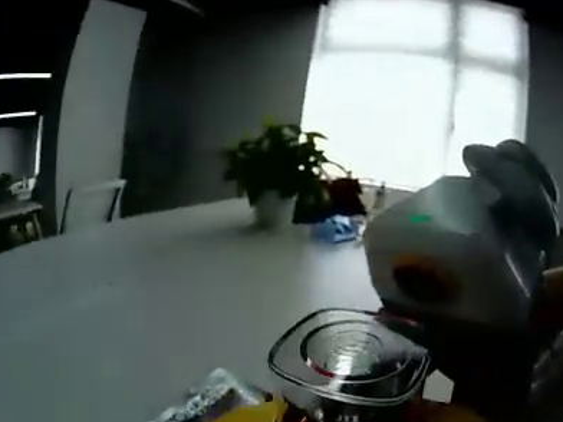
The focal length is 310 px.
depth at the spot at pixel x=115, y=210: 130.6 centimeters.
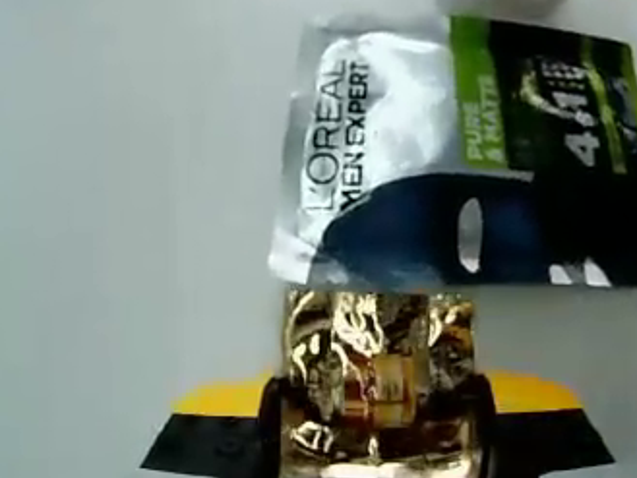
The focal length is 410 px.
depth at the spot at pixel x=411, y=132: 14.2 centimeters.
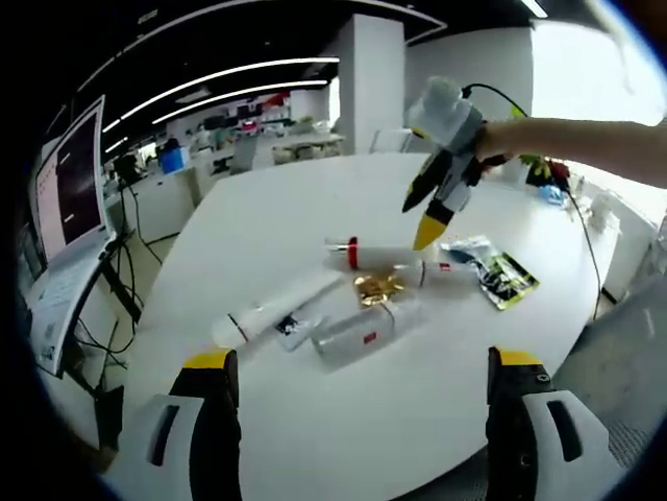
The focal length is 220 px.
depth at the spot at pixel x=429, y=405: 16.0 centimeters.
